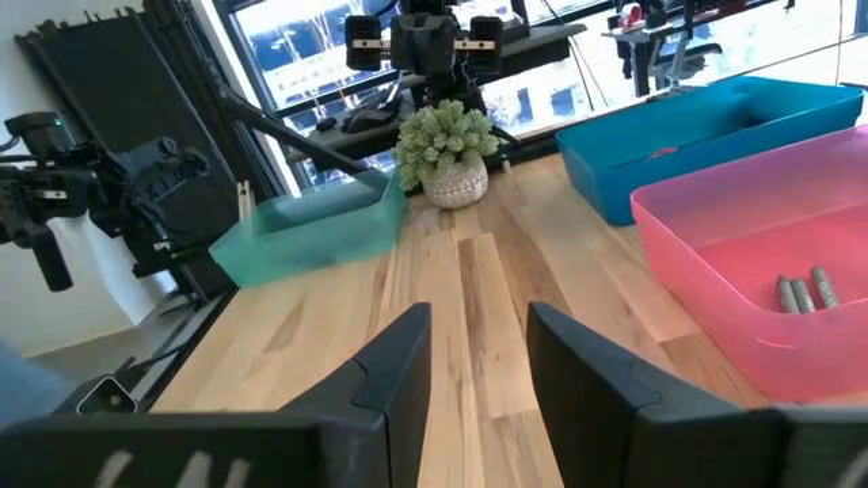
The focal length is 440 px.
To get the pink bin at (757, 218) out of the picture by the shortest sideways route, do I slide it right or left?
right
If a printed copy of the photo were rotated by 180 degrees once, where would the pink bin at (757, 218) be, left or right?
left
